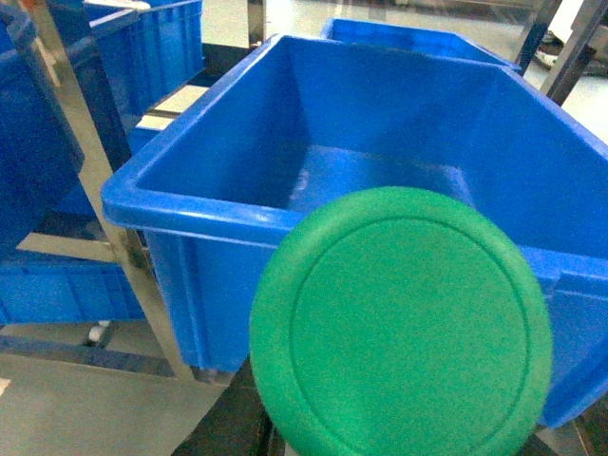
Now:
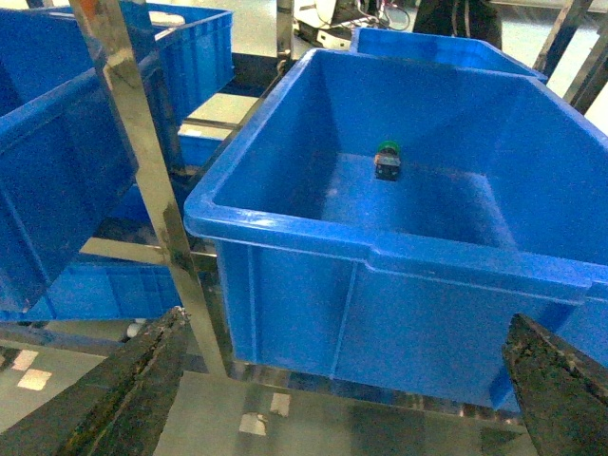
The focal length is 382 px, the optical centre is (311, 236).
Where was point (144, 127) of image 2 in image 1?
[77, 107]
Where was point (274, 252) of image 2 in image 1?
[207, 243]
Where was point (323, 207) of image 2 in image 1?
[289, 200]
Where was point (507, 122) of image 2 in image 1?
[481, 112]
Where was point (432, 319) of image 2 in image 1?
hidden
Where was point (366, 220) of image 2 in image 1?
hidden
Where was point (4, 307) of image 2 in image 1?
out of view
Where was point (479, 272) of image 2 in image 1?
hidden
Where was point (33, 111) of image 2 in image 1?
out of view
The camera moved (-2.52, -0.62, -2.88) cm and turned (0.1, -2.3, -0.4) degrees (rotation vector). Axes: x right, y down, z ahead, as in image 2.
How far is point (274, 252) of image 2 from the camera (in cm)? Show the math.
Same point in image 1: (207, 243)
Lens distortion: small
Corrected for the turn = (207, 243) rotated by (-0.1, 2.3, 0.4) degrees = (223, 243)
Shift in x = 223 - 274 = -51 px
Pixels from centre = 223 - 311 = -88 px
Depth = (focal length * move right - pixels from centre * move ahead) / shift = (382 * (-2.52) - (-88) * (-2.88)) / (-51) = (-962.64 - 253.44) / (-51) = -1216.08 / (-51) = 23.8 cm
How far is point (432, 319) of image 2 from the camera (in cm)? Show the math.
Same point in image 1: hidden, so can't triangulate
Estimated depth ~ 25.2 cm
